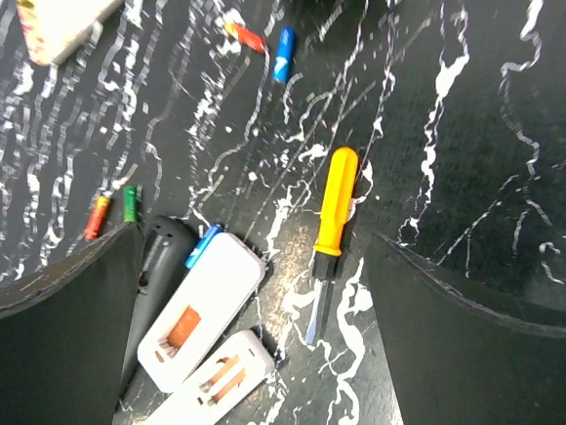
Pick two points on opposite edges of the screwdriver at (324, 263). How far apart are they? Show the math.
True span ≈ 13.9 cm
Edges: (309, 344), (347, 147)
Span in pixels = sqrt((347 - 309)^2 + (344 - 147)^2) = 201 px
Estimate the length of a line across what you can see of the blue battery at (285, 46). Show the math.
True span ≈ 4.4 cm
Edges: (280, 81), (288, 27)
Span in pixels = sqrt((288 - 280)^2 + (81 - 27)^2) = 55 px
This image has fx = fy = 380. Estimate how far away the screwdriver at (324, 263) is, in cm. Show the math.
Distance = focal length * true span / span in pixels = 380 * 13.9 / 201 = 26.3 cm
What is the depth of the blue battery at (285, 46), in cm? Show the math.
Distance = focal length * true span / span in pixels = 380 * 4.4 / 55 = 30.4 cm
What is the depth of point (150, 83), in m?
0.38
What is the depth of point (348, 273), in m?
0.26
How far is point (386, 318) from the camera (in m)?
0.13
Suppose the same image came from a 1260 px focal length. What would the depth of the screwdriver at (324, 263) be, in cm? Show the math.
Distance = focal length * true span / span in pixels = 1260 * 13.9 / 201 = 87.1 cm
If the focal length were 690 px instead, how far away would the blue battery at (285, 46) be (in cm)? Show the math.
Distance = focal length * true span / span in pixels = 690 * 4.4 / 55 = 55.2 cm
